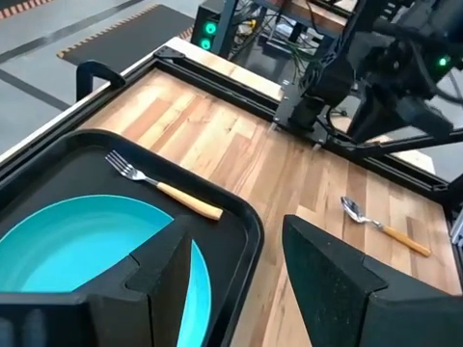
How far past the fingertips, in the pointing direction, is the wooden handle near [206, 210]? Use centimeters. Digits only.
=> 34.3
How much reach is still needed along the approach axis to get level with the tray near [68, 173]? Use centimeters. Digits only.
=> 34.9
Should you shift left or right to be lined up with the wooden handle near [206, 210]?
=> left
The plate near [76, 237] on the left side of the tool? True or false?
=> True.
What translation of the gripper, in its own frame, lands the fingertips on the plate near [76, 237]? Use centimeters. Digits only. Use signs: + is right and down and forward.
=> [-18.7, 15.7, 25.5]
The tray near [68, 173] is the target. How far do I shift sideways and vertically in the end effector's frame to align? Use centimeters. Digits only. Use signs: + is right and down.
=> [-23.1, 10.2]
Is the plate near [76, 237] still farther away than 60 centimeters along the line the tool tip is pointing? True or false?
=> False.
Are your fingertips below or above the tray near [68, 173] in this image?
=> Below.
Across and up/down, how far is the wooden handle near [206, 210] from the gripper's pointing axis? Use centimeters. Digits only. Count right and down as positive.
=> [-2.0, 16.1]
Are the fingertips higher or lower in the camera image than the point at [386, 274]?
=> Higher.
